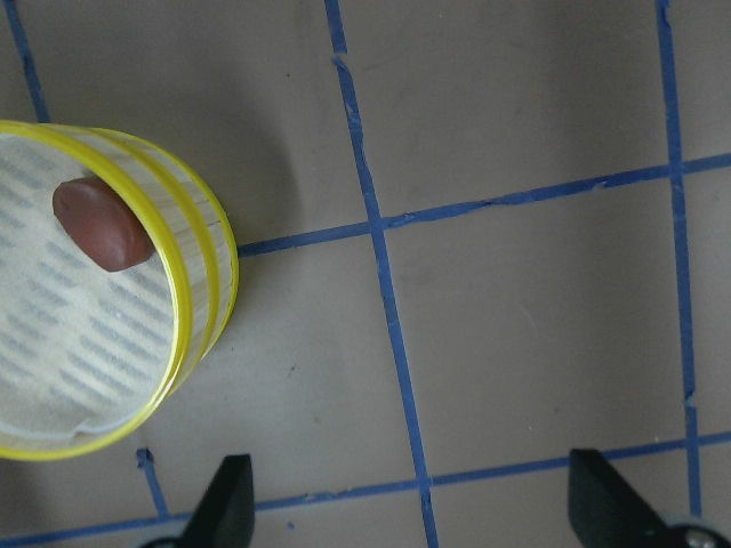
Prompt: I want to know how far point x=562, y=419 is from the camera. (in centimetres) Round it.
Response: roughly 46 cm

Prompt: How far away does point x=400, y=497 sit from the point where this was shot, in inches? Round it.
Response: roughly 19 in

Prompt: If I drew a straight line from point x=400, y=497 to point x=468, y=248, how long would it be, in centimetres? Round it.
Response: roughly 24 cm

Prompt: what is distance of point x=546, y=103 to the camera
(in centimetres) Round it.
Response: roughly 40 cm

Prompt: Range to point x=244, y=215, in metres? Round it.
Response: roughly 0.43 m

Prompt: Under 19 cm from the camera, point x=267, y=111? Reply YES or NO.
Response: NO

